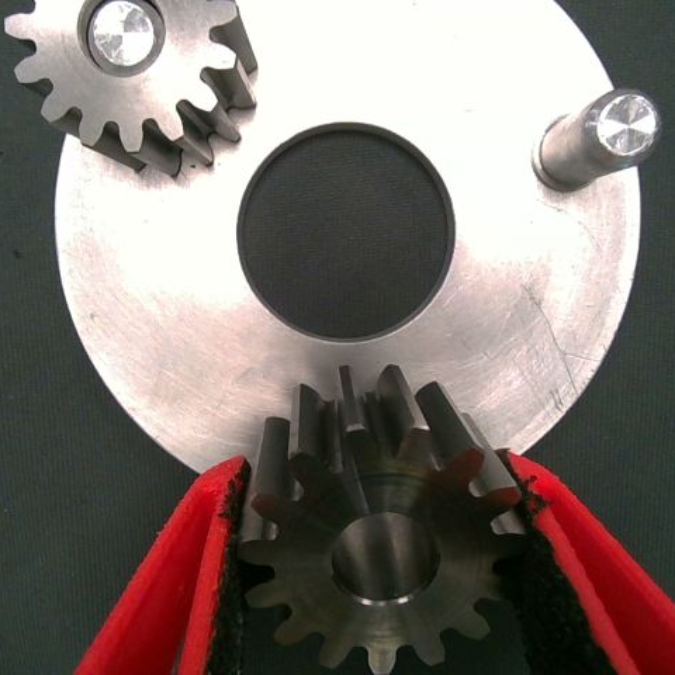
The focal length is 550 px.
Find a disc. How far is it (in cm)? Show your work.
Location: (461, 80)
Endpoints: (59, 245), (638, 209)
Size in pixels = √((638 − 59)² + (245 − 209)²) = 580 px
Real size ≈ 13.9 cm
Distance = focal length × real size / size in pixels = 550 × 13.9 / 580 = 13.2 cm
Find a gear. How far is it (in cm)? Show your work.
Location: (390, 533)
Endpoints: (249, 487), (511, 556)
Size in pixels = √((511 − 249)² + (556 − 487)²) = 271 px
Real size ≈ 3.9 cm
Distance = focal length × real size / size in pixels = 550 × 3.9 / 271 = 7.9 cm
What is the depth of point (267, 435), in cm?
9.0
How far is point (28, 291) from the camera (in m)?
0.135
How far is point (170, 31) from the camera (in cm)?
9.6
